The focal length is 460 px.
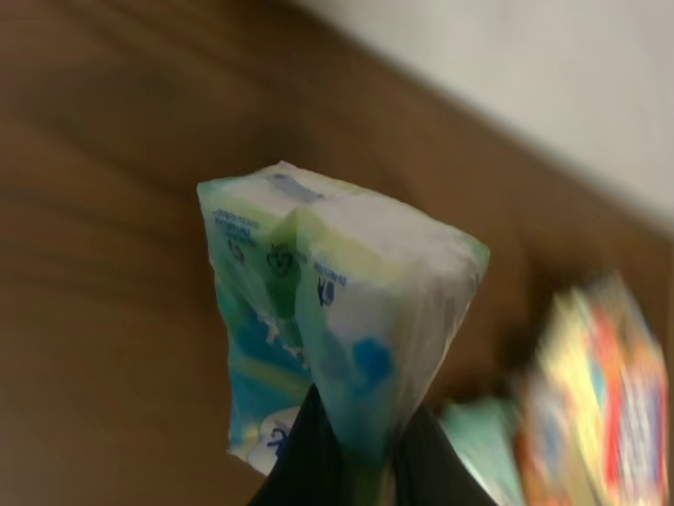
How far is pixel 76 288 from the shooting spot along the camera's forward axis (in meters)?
0.177

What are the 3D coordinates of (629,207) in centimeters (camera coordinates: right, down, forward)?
(28.7, -4.5, 43.3)

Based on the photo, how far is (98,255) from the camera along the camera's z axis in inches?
7.15

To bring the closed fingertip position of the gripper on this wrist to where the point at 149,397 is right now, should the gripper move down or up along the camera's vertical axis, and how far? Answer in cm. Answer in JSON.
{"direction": "down", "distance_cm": 2.5}

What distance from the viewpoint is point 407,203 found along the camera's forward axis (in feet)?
0.892

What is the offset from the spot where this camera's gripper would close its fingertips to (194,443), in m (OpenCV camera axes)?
(-0.064, 0.048, 0.103)

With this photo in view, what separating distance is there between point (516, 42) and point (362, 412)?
0.255 m

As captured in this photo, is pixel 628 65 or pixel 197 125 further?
pixel 628 65

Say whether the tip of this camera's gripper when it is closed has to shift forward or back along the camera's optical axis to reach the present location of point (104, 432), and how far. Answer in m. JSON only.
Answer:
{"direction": "forward", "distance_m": 0.085}

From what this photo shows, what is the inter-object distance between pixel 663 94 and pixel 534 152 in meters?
0.088

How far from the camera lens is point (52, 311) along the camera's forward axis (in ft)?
0.566

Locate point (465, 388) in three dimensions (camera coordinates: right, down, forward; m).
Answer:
(0.084, 0.088, 0.293)

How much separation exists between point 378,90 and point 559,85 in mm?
125

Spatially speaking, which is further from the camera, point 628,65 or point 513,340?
point 513,340

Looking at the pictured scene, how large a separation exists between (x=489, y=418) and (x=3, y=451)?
0.242 m

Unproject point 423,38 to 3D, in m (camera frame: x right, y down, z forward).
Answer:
(0.050, -0.123, 0.258)

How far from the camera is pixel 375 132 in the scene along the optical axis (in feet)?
0.857

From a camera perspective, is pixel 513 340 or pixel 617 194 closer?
pixel 513 340

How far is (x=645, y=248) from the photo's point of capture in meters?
0.446

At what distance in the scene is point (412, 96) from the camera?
278mm

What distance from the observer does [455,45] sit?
0.263 m

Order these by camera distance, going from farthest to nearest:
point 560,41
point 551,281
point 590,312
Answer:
point 551,281, point 590,312, point 560,41

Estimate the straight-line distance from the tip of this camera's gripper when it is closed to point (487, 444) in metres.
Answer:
0.208

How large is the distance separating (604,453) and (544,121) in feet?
0.786

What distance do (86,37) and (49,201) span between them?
0.068 meters

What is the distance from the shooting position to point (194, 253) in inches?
7.94

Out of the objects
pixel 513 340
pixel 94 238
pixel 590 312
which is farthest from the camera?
pixel 513 340
